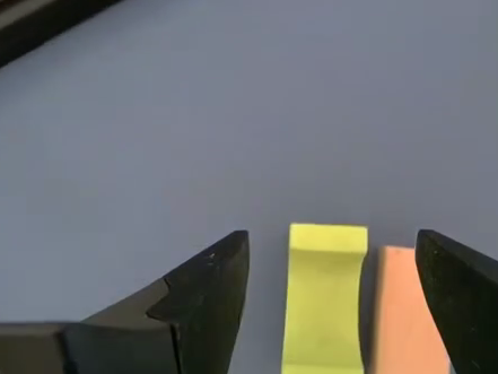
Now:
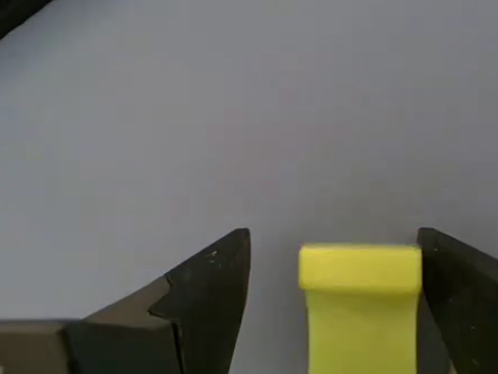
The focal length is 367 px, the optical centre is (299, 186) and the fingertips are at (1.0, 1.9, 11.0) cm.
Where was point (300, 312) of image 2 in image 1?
[284, 266]
